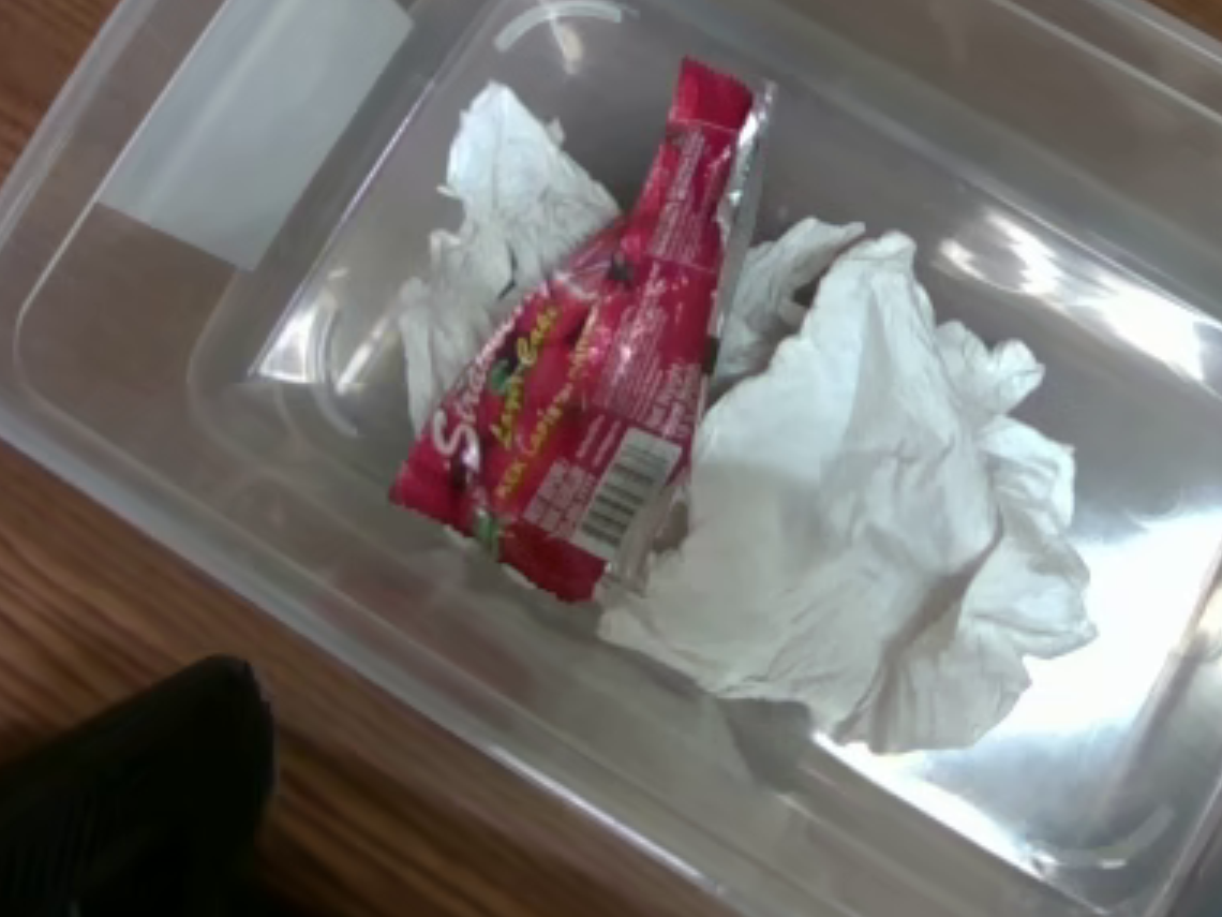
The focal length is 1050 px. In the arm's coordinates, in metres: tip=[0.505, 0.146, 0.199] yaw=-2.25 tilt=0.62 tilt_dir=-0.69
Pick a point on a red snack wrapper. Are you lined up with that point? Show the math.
Red snack wrapper: at (551, 455)
Where the gripper would land if lowered straight down: (756, 594)
Offset right in the picture: about -0.052 m
Offset up in the picture: about 0.034 m
Picture right, in the arm's axes = (cos(yaw), sin(yaw)) = (cos(-2.25), sin(-2.25)) = (-0.628, -0.778)
Picture up, in the arm's axes = (-sin(yaw), cos(yaw)) = (0.778, -0.628)
Move = offset right * picture right + offset up * picture up = -0.052 * (-0.628, -0.778) + 0.034 * (0.778, -0.628) = (0.059, 0.019) m
Goal = tip + move = (0.505, 0.146) + (0.059, 0.019) = (0.564, 0.165) m
Distance to move = sqrt(0.059^2 + 0.019^2) = 0.062 m
Lined up (within 0.02 m)? 0.062 >= 0.02, so no
